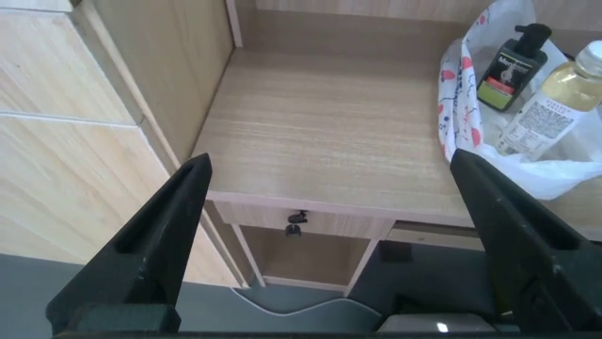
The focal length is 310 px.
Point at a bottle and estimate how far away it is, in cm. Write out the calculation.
Pixel: (519, 60)
Edges: (497, 52), (532, 77)
Span in pixels = √((532 - 497)² + (77 - 52)²) = 43 px
Actual span ≈ 6.1 cm
Depth = focal length · actual span / span in pixels = 310 · 6.1 / 43 = 44.0 cm
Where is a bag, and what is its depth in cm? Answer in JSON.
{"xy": [471, 123], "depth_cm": 40.0}
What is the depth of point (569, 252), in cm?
7.8
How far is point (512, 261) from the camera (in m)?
0.092
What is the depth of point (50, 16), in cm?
24.0
